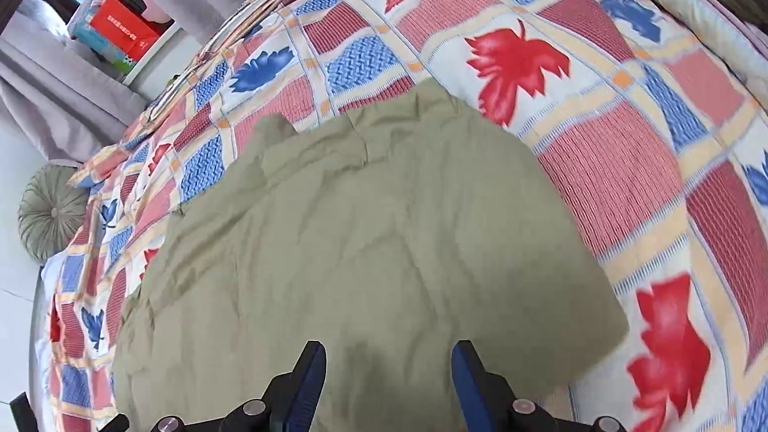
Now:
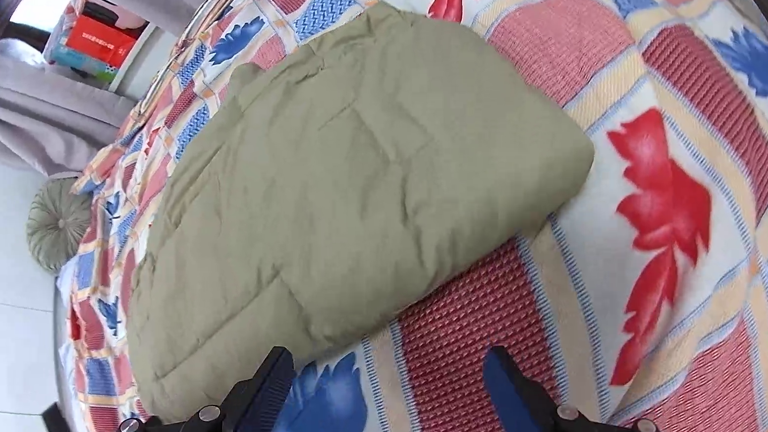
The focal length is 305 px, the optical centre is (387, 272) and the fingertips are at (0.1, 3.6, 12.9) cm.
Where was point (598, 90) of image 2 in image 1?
[639, 242]
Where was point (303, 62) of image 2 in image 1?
[340, 136]
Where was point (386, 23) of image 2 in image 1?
[436, 109]
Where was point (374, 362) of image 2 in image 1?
out of view
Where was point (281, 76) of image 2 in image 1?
[314, 149]
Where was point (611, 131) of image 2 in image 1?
[640, 290]
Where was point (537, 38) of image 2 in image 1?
[591, 166]
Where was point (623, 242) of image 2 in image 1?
[624, 398]
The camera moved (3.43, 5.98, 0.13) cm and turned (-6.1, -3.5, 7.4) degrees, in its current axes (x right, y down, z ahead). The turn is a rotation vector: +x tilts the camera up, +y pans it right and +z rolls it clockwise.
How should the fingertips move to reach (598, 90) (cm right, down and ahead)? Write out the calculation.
Match in image 1: (639, 242)
Lens distortion: too large to triangulate
Estimated depth: about 13.2 cm
Right of the camera: about 13.3 cm
Down from the camera: about -11.5 cm
From the fingertips = (right, down, depth) - fingertips = (13.3, -11.5, 13.2) - (0.1, 3.6, 12.9) = (13.2, -15.1, 0.3) cm
Would closing now pinch that exact spot? no
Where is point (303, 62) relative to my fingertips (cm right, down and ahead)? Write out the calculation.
Match in image 1: (340, 136)
Lens distortion: too large to triangulate
Estimated depth: about 21.2 cm
Right of the camera: about -7.3 cm
Down from the camera: about -18.3 cm
From the fingertips = (right, down, depth) - fingertips = (-7.3, -18.3, 21.2) - (0.1, 3.6, 12.9) = (-7.4, -21.9, 8.3) cm
Would closing now pinch that exact spot? no
